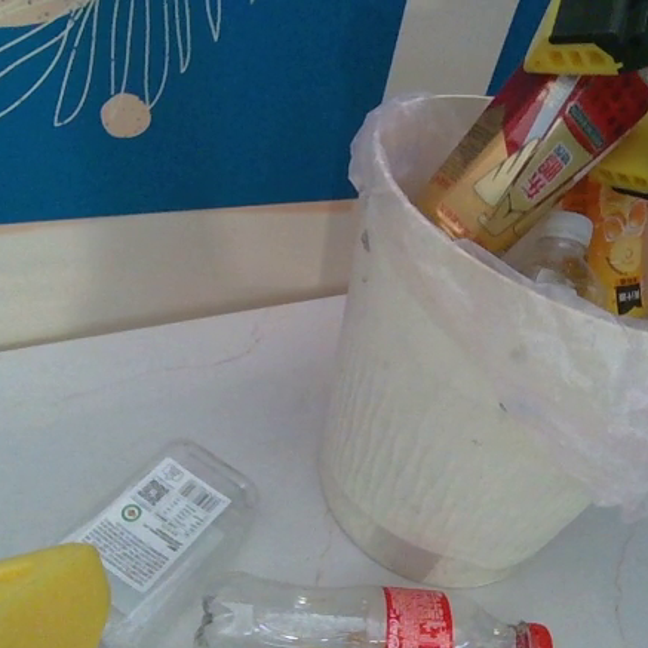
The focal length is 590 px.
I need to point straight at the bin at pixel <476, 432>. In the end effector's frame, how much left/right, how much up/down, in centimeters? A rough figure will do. right 4 / down 10
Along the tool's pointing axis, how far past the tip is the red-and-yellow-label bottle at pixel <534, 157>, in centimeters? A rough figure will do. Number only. 26
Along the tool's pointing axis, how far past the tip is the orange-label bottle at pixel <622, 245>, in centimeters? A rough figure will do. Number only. 34
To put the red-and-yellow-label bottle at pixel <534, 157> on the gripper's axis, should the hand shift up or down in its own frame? up
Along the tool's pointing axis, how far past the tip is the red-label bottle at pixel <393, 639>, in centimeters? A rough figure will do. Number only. 19
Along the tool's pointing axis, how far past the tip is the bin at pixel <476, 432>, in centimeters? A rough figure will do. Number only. 20
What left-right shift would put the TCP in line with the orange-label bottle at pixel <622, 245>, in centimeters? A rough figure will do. right 16
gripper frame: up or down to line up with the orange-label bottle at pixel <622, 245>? down
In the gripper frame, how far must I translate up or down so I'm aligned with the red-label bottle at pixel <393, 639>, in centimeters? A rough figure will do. down 25
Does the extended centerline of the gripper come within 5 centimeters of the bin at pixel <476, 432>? no
